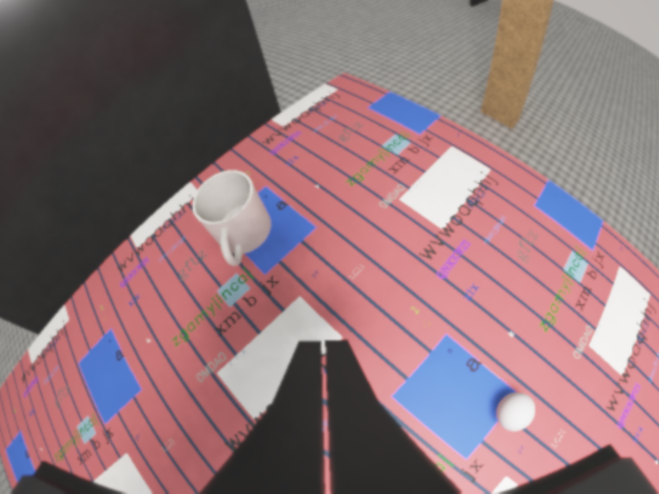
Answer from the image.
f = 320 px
Checking: how far is the ball from my camera right now in inches? Roughly is fine. Digits only. Answer: 9
Can you tell me how I should move the hand, sideways, vertically and forward or back, to get to the spot at column 226, row 444 in inches? Roughly is fine. Digits only. Positive means right and down and forward. Answer: -4, +10, +6
Left of the end effector or right of it, where's the mug? Answer: left
In this picture, the ball is left of the gripper or right? Answer: right
